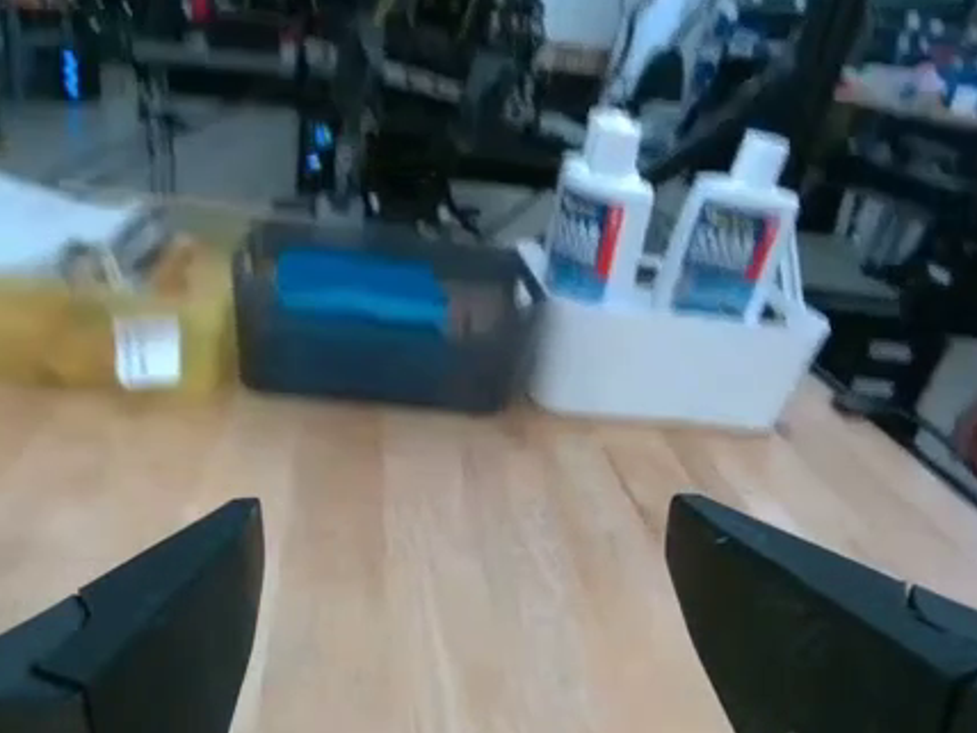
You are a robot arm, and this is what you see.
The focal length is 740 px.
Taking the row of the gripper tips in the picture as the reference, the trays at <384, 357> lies above it.
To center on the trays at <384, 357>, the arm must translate left.
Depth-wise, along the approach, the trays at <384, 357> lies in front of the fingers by 34.5 centimetres.
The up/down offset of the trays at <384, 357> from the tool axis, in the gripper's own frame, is 8.2 centimetres down.
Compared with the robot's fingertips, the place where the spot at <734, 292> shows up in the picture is higher.
